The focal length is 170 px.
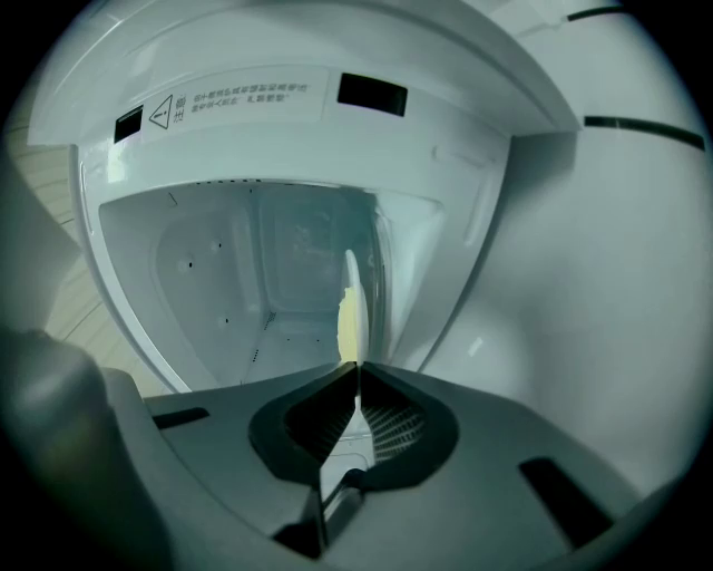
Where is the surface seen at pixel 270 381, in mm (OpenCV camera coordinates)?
(-42, 48, 69)

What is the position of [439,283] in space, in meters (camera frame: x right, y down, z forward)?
(0.040, 0.000, 0.076)

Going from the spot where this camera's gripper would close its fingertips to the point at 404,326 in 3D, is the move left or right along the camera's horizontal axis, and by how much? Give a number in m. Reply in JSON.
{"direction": "right", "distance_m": 0.034}

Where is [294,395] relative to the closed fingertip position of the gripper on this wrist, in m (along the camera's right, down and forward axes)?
(-0.020, -0.004, -0.044)

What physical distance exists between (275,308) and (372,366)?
0.328 m

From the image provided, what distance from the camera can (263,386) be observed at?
2.57 inches

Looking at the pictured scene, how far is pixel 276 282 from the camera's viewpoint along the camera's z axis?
32.9cm

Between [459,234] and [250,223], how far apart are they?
30.1cm

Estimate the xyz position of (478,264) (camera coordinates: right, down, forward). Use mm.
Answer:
(75, -11, 91)

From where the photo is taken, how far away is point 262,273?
310 millimetres

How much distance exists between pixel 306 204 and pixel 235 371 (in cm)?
28.9

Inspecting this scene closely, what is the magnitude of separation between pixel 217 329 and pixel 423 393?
248 mm

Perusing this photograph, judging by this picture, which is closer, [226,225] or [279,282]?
[226,225]

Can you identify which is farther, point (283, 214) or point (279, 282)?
point (279, 282)

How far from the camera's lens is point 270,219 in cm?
26.5

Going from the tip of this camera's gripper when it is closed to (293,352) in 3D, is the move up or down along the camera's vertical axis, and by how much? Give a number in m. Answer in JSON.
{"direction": "down", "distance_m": 0.086}

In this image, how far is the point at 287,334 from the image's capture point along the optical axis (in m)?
0.339

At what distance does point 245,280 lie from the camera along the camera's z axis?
0.270 metres

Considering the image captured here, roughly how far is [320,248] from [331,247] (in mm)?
21

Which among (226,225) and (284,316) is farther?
(284,316)

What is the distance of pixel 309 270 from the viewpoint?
0.326 m

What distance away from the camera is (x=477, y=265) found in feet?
0.300

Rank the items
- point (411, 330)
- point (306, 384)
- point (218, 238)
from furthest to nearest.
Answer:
point (218, 238)
point (411, 330)
point (306, 384)

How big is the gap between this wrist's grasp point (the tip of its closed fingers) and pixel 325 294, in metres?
0.261

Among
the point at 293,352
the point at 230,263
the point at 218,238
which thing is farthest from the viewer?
the point at 293,352

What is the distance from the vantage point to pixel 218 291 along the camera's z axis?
0.193 m

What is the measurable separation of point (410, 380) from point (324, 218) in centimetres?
27.2
